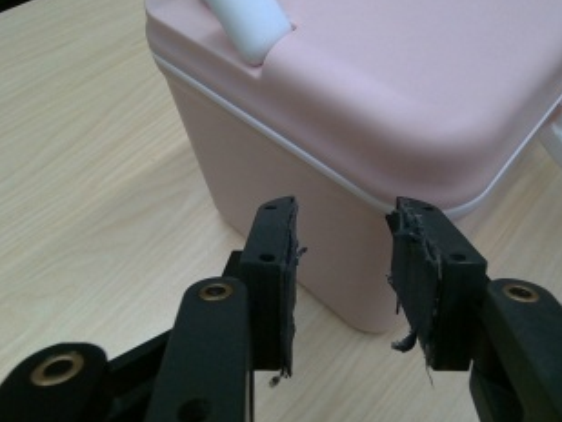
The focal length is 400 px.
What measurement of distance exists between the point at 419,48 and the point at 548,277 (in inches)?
7.56

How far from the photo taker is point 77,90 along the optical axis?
372mm

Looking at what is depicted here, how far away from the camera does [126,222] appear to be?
281 millimetres

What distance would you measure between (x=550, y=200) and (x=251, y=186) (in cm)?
21.8

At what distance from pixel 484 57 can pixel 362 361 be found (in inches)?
6.43

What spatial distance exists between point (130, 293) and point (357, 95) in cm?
19.7

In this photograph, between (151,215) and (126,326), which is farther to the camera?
(151,215)

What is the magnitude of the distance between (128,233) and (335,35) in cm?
20.5

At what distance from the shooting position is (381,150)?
11.3 centimetres

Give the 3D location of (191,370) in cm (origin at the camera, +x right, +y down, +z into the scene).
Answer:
(-1.2, 2.2, 5.5)

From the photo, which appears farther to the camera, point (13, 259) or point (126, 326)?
point (13, 259)

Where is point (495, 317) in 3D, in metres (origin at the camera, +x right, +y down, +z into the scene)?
(0.036, 0.018, 0.063)

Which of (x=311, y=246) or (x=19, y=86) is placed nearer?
(x=311, y=246)

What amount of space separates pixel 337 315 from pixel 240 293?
170 mm

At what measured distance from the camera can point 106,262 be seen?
0.264 meters

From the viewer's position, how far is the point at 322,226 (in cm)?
16.3

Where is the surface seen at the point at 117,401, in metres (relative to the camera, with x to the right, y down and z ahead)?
(-0.025, 0.030, 0.064)

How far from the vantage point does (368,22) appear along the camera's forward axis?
12.8 cm

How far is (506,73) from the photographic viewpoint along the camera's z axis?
0.113 metres

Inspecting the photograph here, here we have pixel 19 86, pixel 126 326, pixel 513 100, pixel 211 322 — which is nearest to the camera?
pixel 211 322

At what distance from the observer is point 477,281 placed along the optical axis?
0.231ft

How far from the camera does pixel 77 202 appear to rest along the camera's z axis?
0.295 meters

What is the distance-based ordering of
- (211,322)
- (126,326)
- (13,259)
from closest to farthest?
(211,322)
(126,326)
(13,259)
